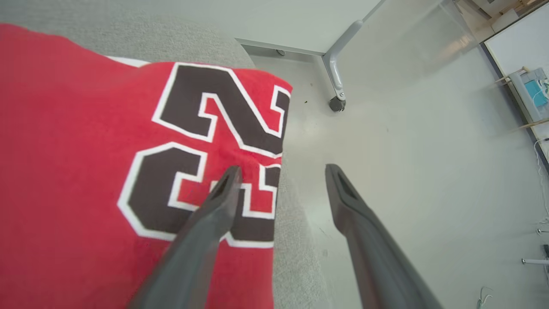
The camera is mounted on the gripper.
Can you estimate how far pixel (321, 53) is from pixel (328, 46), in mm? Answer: 30 millimetres
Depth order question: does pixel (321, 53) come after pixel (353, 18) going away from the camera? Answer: yes
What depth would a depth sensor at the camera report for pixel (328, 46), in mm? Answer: 713 millimetres
